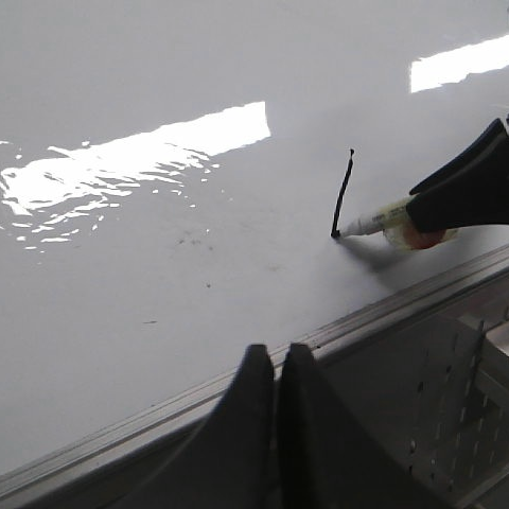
> side-to-side offset of the whiteboard at (143,154) from fingertips
I need it in inches. Tell me briefly.
From here, 3.3 inches left.
> Forward distance along the tool axis, fingertips to the whiteboard at (143,154) in inches? Tell me briefly.
About 9.5 inches.
